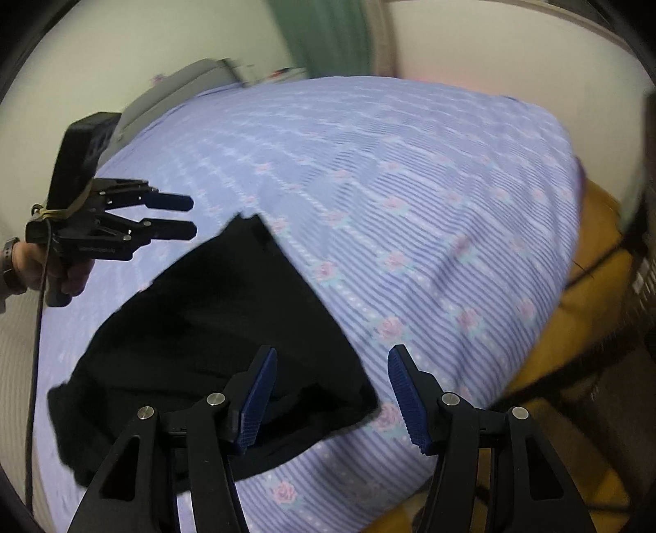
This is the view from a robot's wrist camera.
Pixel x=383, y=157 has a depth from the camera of 0.298 m.
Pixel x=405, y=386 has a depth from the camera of 0.090 m.
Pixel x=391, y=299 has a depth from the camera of 0.198 m.
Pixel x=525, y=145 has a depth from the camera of 0.263 m.
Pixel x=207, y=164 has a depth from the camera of 0.470 m.
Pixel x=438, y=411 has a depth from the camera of 0.070 m.
